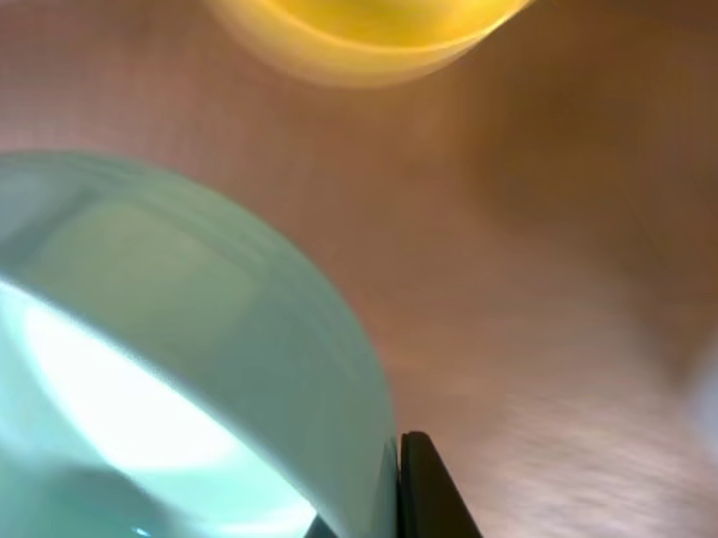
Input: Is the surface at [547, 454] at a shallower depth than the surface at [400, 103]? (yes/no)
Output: No
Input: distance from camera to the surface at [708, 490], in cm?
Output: 24.4 centimetres
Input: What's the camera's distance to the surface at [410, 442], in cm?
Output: 8.7 centimetres
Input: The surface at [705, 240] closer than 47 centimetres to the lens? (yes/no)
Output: Yes
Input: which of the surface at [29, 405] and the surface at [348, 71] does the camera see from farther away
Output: The surface at [348, 71]
